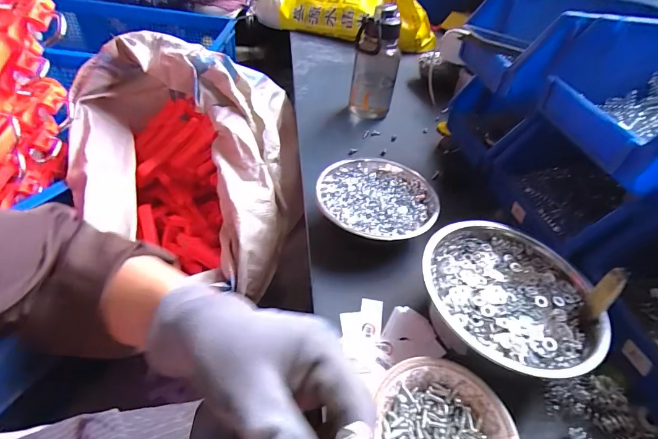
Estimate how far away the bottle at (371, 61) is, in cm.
73.2
